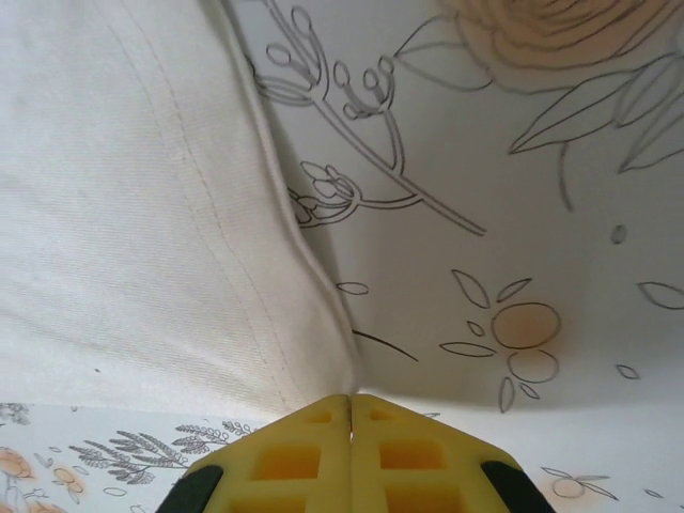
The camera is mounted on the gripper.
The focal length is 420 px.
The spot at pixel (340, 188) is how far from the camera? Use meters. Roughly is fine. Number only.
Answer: 0.08
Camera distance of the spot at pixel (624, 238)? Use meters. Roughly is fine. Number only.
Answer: 0.07
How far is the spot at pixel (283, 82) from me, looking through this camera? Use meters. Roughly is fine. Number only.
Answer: 0.07
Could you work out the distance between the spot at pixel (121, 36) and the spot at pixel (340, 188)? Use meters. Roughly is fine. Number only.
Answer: 0.05
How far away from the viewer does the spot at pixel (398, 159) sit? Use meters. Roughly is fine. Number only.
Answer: 0.08
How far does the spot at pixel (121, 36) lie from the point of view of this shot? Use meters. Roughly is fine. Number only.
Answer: 0.08
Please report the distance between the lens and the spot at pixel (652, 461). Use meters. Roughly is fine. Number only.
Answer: 0.09
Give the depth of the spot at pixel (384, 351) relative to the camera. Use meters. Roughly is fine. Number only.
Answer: 0.09
